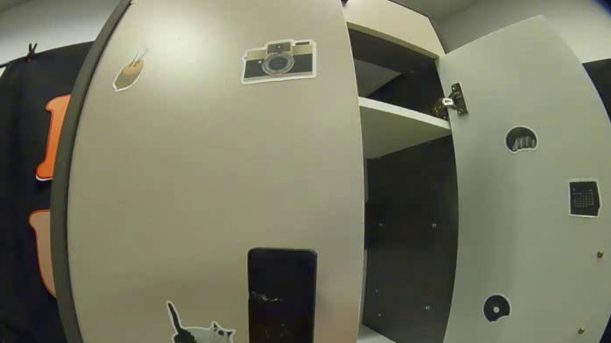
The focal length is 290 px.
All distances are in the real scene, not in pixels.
Operator: Distance of the spot at column 104, row 268 relative to the spot at column 347, row 195? No need to be exact.
Robot: 19 cm
Operator: In this picture, how far from the camera is the spot at column 113, row 90? No need to be exact.
Robot: 19 cm
Operator: Distance, the spot at column 130, row 223 to the spot at column 141, row 69? No need to be exact.
Robot: 14 cm
